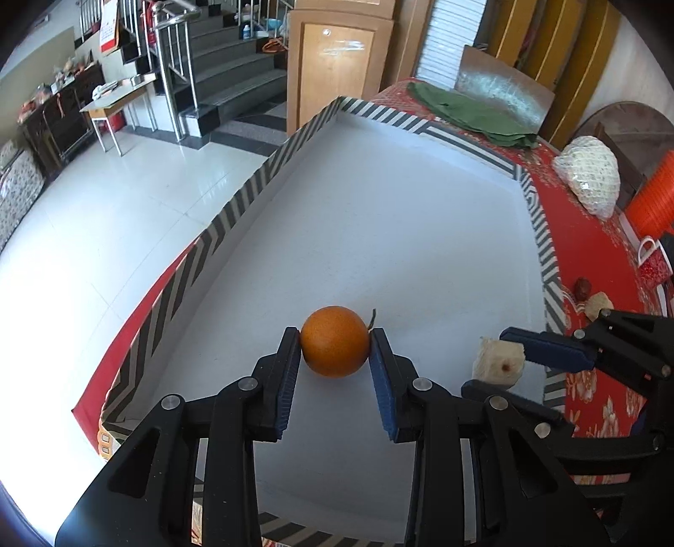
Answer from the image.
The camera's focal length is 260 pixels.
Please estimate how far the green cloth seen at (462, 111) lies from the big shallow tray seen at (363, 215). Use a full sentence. The 3D distance between the green cloth seen at (462, 111) and the big shallow tray seen at (363, 215) comes to 32.8 cm.
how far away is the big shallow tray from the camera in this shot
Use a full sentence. The range from the camera to the big shallow tray is 18.5 cm.
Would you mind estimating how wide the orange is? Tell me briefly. The real width of the orange is roughly 2.9 cm.
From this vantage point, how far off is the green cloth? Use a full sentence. Judging by eye, the green cloth is 32.7 cm from the camera.
